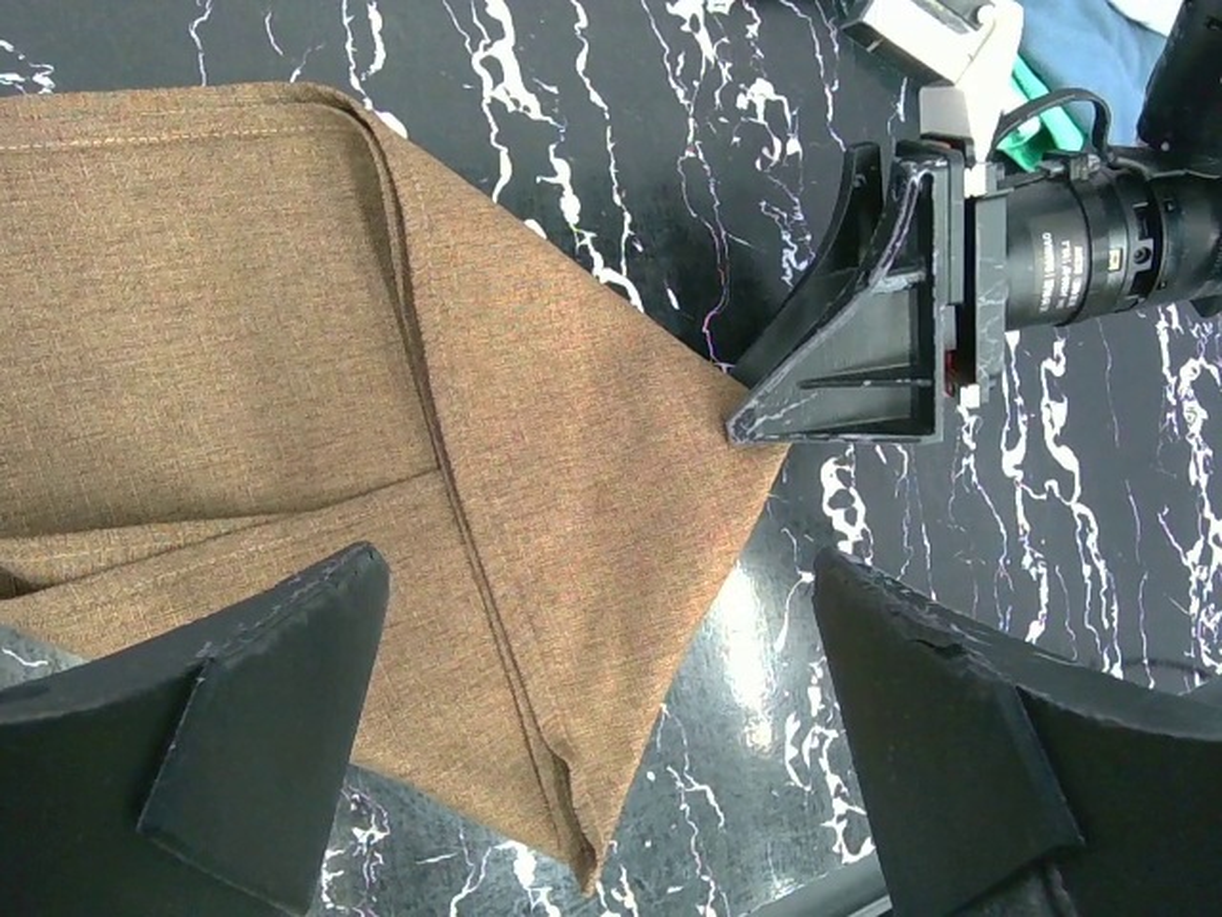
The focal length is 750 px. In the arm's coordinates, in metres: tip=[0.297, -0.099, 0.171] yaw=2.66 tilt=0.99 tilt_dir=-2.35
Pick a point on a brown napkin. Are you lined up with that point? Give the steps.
Brown napkin: pixel (287, 348)
Going straight down, the gripper lands at: (448, 536)
Error right in the picture ≈ -0.061 m
Error up in the picture ≈ 0.069 m
Picture right, in the arm's axes = (cos(yaw), sin(yaw)) = (cos(2.66), sin(2.66)) = (-0.886, 0.463)
Picture up, in the arm's axes = (-sin(yaw), cos(yaw)) = (-0.463, -0.886)
Move = error right × picture right + error up × picture up = -0.061 × (-0.886, 0.463) + 0.069 × (-0.463, -0.886) = (0.022, -0.089) m
Target = tip + move = (0.297, -0.099) + (0.022, -0.089) = (0.319, -0.188) m
Distance to move = √(0.022² + (-0.089)²) = 0.092 m
Lined up (within 0.02 m)? 0.092 ≥ 0.02, so no
